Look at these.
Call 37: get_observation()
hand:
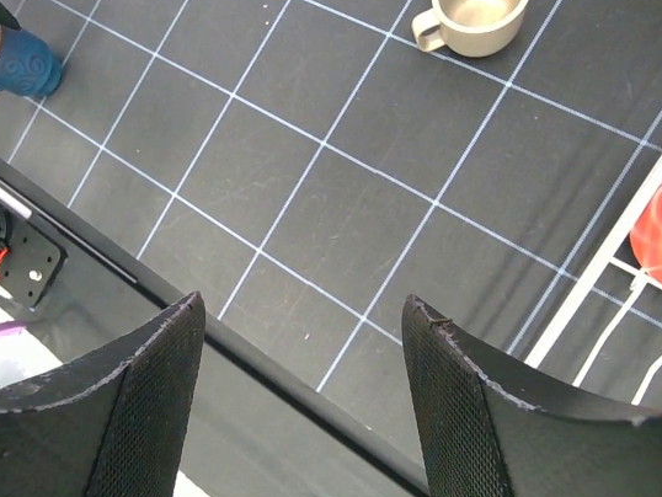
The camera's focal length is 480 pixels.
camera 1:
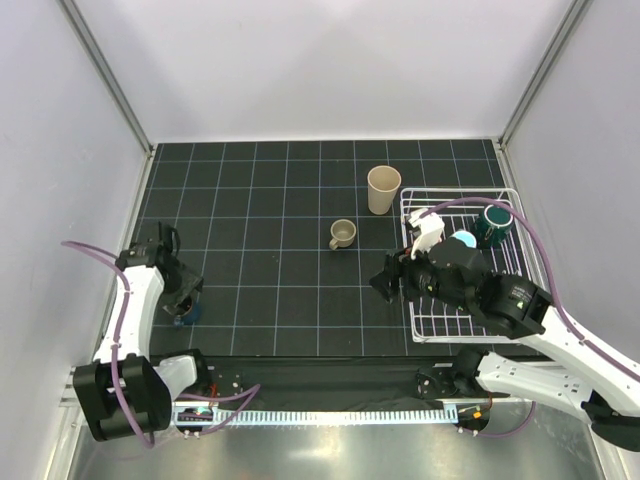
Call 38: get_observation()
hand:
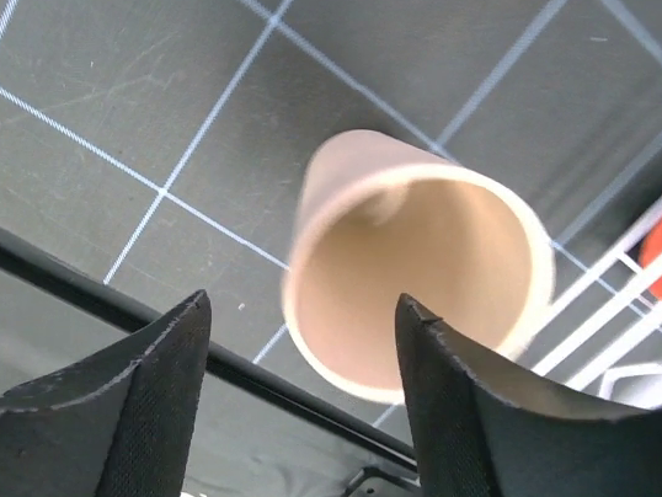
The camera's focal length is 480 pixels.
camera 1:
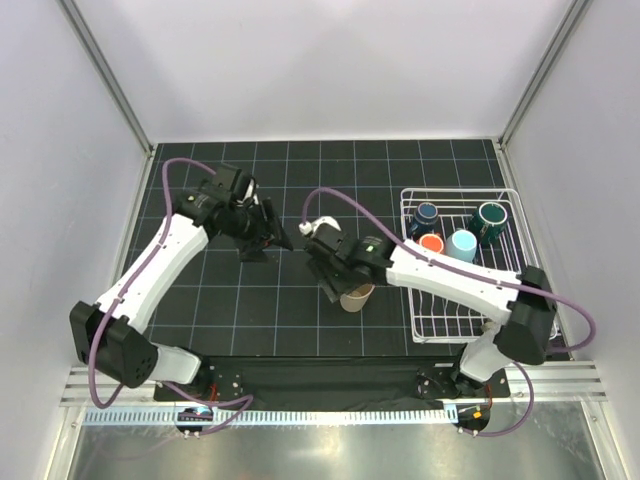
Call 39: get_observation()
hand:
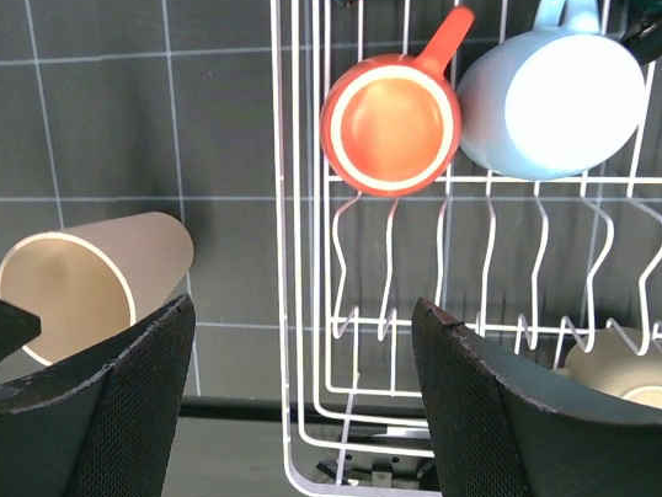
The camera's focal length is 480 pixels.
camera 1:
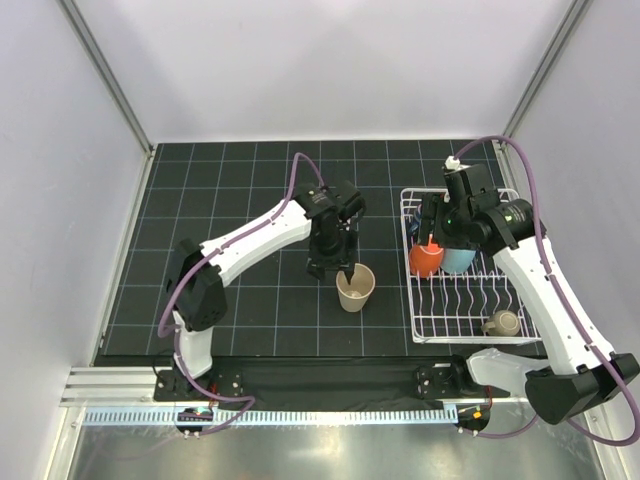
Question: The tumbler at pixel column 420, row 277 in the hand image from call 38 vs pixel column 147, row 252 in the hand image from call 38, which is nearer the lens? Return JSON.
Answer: {"estimate": "tumbler at pixel column 420, row 277 in the hand image from call 38"}

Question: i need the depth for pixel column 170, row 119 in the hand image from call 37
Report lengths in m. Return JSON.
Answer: {"estimate_m": 0.461}

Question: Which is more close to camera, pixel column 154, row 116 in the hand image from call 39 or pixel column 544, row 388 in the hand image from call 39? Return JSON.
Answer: {"estimate": "pixel column 544, row 388 in the hand image from call 39"}

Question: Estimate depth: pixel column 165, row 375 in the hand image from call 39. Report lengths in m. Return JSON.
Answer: {"estimate_m": 0.115}

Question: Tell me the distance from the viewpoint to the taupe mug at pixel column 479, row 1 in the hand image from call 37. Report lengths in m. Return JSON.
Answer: {"estimate_m": 0.380}

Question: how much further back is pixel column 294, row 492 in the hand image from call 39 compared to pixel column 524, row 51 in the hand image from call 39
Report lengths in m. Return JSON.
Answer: {"estimate_m": 0.222}

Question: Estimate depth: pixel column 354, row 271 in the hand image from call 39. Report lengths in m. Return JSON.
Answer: {"estimate_m": 0.381}

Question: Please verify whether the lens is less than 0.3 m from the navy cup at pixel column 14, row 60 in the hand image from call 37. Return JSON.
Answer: {"estimate": false}

